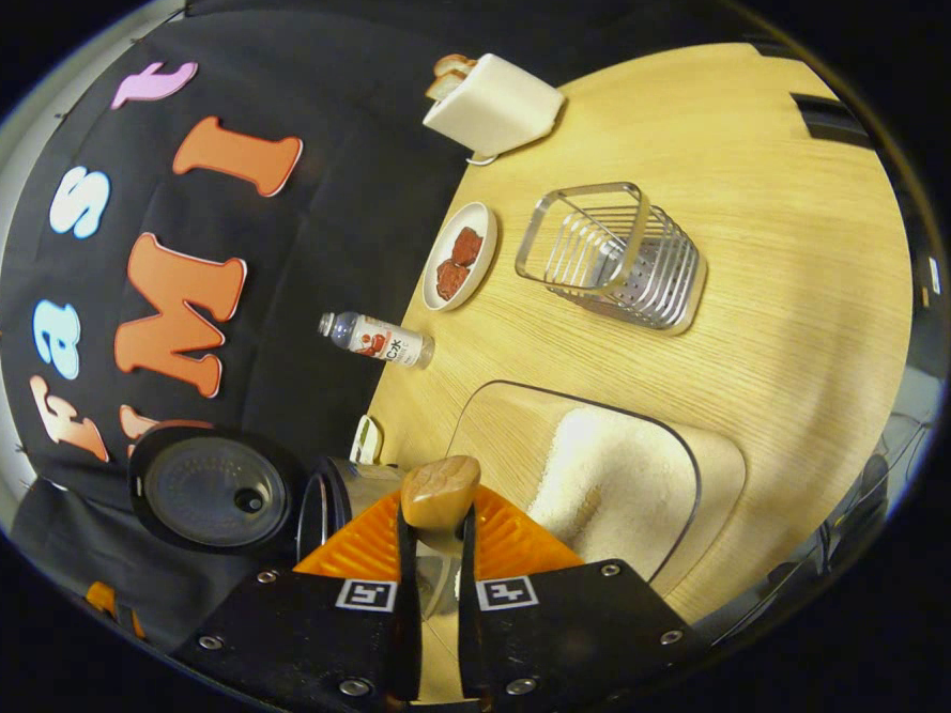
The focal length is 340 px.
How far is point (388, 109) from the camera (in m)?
0.627
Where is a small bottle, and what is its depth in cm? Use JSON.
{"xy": [377, 339], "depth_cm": 52.3}
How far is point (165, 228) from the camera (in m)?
0.546
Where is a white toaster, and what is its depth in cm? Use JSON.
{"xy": [494, 105], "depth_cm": 36.0}
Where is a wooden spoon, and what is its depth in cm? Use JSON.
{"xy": [441, 489], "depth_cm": 10.4}
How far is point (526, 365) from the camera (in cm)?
36.4
